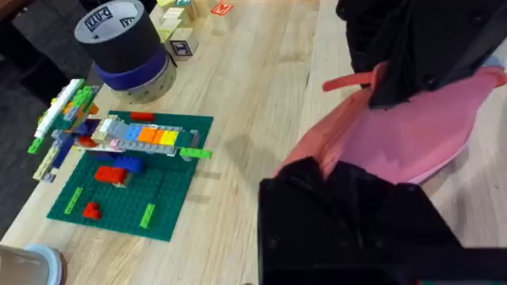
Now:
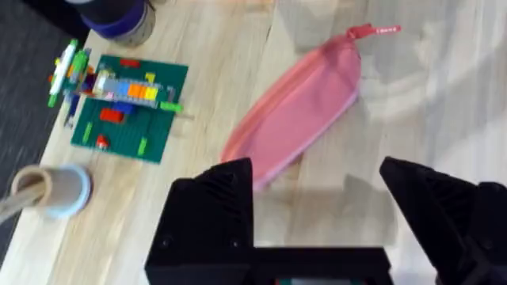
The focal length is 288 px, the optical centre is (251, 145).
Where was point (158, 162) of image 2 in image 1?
[168, 238]
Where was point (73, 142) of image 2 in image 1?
[51, 215]
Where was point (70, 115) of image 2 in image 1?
[54, 165]
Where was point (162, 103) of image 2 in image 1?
[183, 149]
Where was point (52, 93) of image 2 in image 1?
[38, 134]
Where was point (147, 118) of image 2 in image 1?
[158, 178]
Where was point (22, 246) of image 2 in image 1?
out of view
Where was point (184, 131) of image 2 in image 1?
[207, 193]
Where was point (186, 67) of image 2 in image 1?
[211, 118]
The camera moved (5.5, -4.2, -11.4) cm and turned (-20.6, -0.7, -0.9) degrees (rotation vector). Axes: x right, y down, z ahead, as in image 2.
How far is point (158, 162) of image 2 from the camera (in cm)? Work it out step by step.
Match in image 1: (168, 238)
Lens distortion: small
Without the rotation = (168, 238) rotated by (20.6, 0.7, 0.9) degrees = (175, 130)
Parallax in y = 130 - 162 = -32 px
Pixels from centre = 130 - 145 = -15 px
Depth = (focal length * move down - pixels from centre * move ahead) / parallax = (288 * (-4.2) - (-15) * (-11.4)) / (-32) = (-1209.6 - 171) / (-32) = -1380.6 / (-32) = 43.1 cm
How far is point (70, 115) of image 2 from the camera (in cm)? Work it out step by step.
Match in image 1: (54, 165)
Lens distortion: small
Without the rotation = (54, 165) rotated by (20.6, 0.7, 0.9) degrees = (51, 56)
Parallax in y = 56 - 115 = -59 px
Pixels from centre = 56 - 145 = -89 px
Depth = (focal length * move down - pixels from centre * move ahead) / parallax = (288 * (-4.2) - (-89) * (-11.4)) / (-59) = (-1209.6 - 1014.6) / (-59) = -2224.2 / (-59) = 37.7 cm
